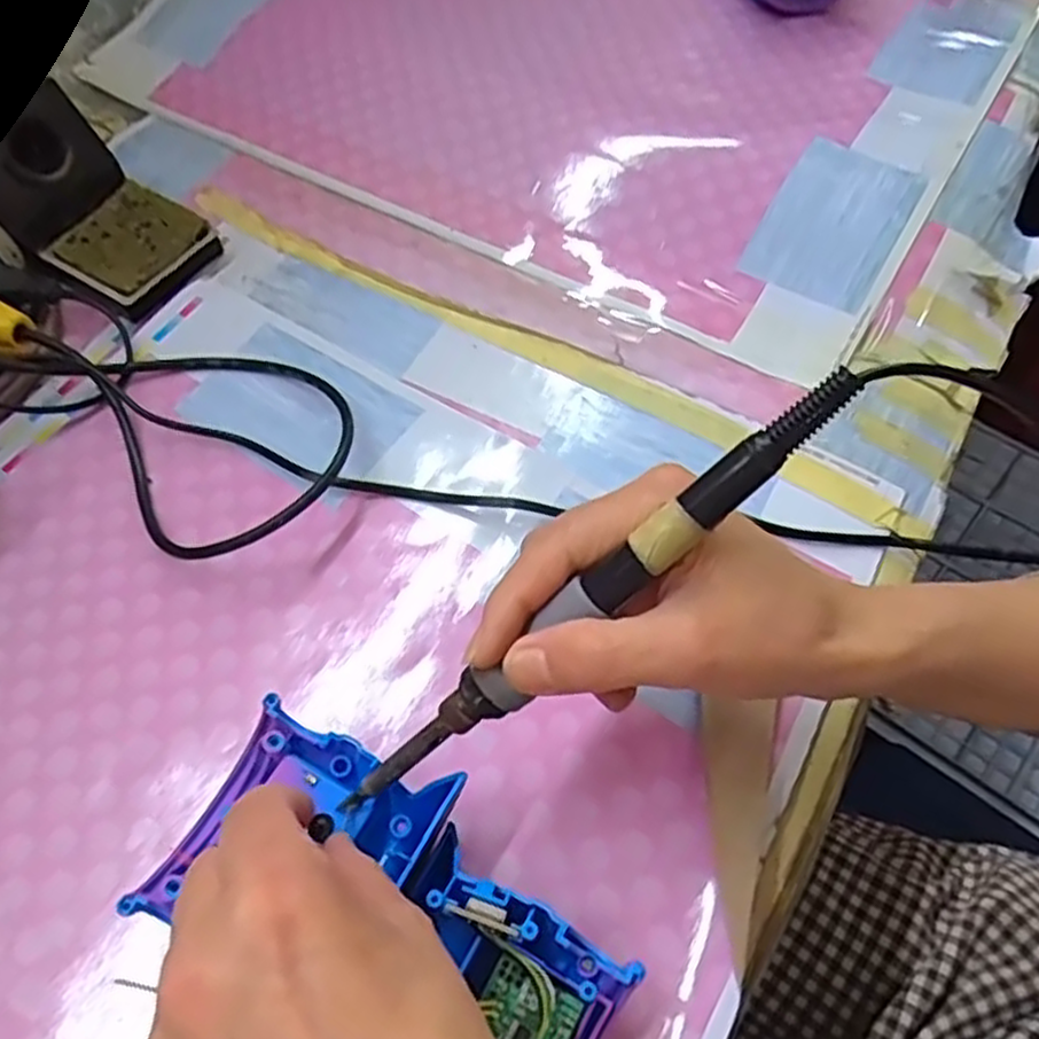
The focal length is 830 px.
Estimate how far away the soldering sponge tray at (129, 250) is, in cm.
46.4
